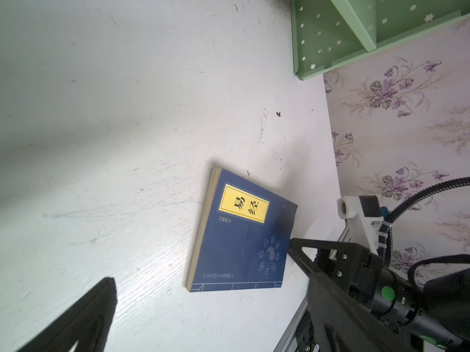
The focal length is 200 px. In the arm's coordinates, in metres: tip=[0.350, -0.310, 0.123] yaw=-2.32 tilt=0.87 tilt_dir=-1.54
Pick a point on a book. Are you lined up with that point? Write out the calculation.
Book: pixel (246, 225)
Spot straight below the gripper: (135, 242)
Offset right in the picture ~ 0.140 m
Offset up in the picture ~ 0.002 m
Picture right, in the arm's axes = (cos(yaw), sin(yaw)) = (cos(-2.32), sin(-2.32)) = (-0.681, -0.732)
Picture up, in the arm's axes = (-sin(yaw), cos(yaw)) = (0.732, -0.681)
Move = offset right * picture right + offset up * picture up = 0.140 * (-0.681, -0.732) + 0.002 * (0.732, -0.681) = (-0.094, -0.104) m
Goal = tip + move = (0.350, -0.310) + (-0.094, -0.104) = (0.256, -0.414) m
Length of the move = sqrt((-0.094)**2 + (-0.104)**2) = 0.140 m
Lined up (within 0.02 m)? 0.140 >= 0.02, so no
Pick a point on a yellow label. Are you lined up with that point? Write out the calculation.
Yellow label: pixel (240, 203)
Spot straight below the gripper: (135, 242)
Offset right in the picture ~ 0.128 m
Offset up in the picture ~ 0.030 m
Picture right, in the arm's axes = (cos(yaw), sin(yaw)) = (cos(-2.32), sin(-2.32)) = (-0.681, -0.732)
Picture up, in the arm's axes = (-sin(yaw), cos(yaw)) = (0.732, -0.681)
Move = offset right * picture right + offset up * picture up = 0.128 * (-0.681, -0.732) + 0.030 * (0.732, -0.681) = (-0.065, -0.114) m
Goal = tip + move = (0.350, -0.310) + (-0.065, -0.114) = (0.285, -0.424) m
Length of the move = sqrt((-0.065)**2 + (-0.114)**2) = 0.131 m
Lined up (within 0.02 m)? 0.131 >= 0.02, so no
